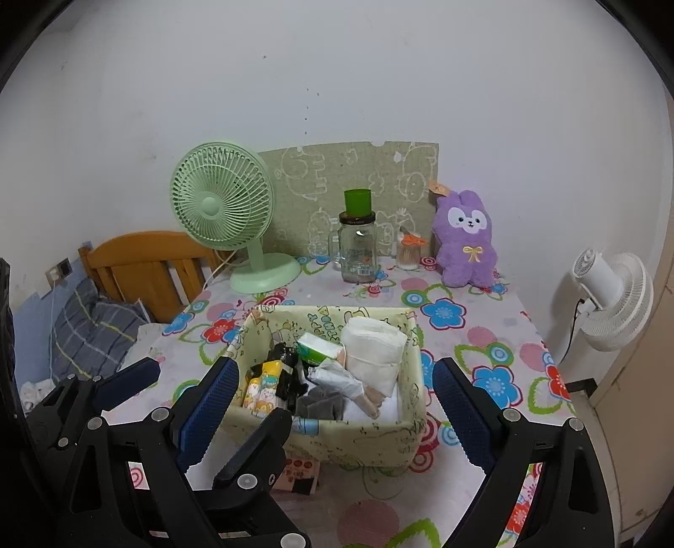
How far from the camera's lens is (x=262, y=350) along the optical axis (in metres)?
0.315

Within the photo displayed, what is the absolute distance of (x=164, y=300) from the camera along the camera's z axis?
2.774 ft

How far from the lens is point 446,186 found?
0.534 meters

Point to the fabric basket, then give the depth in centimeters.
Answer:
[358,442], 18.1 centimeters

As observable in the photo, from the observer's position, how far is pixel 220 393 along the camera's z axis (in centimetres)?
8.9

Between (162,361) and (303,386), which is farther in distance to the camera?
(162,361)

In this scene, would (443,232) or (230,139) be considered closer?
(443,232)

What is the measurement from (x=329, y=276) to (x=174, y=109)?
658 mm

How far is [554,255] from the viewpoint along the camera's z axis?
549 mm

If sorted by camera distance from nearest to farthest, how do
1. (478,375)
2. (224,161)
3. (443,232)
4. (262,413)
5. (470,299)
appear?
1. (262,413)
2. (478,375)
3. (224,161)
4. (470,299)
5. (443,232)

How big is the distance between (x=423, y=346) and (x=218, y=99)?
28.50 inches

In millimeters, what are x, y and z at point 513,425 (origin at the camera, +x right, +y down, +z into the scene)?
(56, 43, 59)

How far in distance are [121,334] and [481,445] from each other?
1044 millimetres

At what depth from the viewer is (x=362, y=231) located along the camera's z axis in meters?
0.481

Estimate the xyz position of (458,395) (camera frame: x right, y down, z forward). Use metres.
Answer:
(0.047, 0.040, 0.085)

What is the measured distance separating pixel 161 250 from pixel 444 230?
0.831m

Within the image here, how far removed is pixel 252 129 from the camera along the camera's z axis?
0.527 metres

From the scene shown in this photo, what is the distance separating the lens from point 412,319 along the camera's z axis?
0.276 metres
